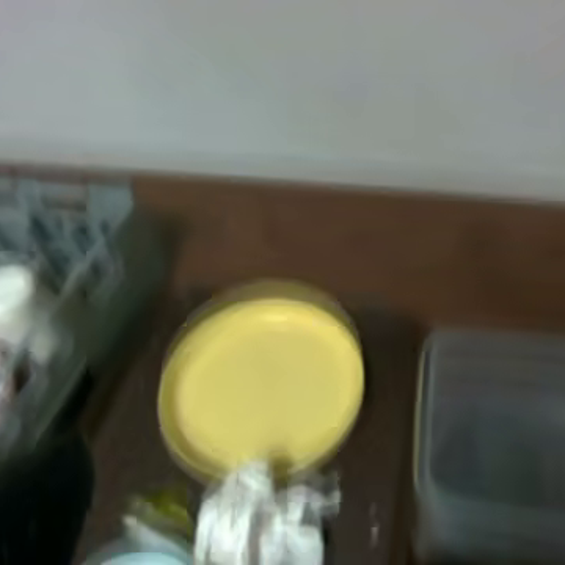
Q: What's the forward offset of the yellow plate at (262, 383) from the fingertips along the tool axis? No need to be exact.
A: about 32cm
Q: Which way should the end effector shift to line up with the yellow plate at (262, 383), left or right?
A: left
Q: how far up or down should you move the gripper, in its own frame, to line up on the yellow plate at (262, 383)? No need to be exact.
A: down: 21cm
